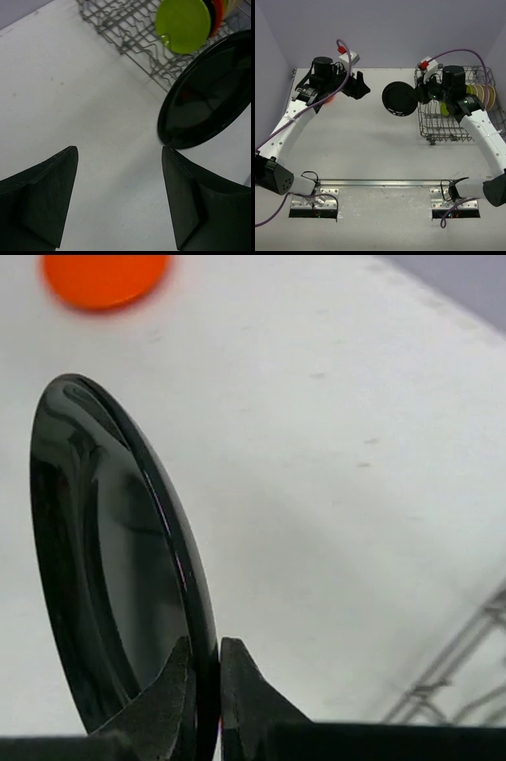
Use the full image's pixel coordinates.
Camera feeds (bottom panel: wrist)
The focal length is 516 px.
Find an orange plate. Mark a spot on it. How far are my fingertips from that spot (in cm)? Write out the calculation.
Where the fingertips would meet: at (206, 650), depth ≈ 14.9 cm
Orange plate: at (106, 276), depth ≈ 56.7 cm
Ahead = object depth - fingertip depth = 56.7 - 14.9 = 41.8 cm
Right of the fingertips ≈ -11.6 cm
Down from the fingertips ≈ -34.9 cm
Total distance = sqrt(ahead^2 + right^2 + down^2) = sqrt(41.8^2 + (-11.6)^2 + (-34.9)^2) = 55.7 cm
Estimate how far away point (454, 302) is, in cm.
52.2
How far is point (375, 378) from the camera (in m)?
0.507
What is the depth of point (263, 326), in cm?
53.8
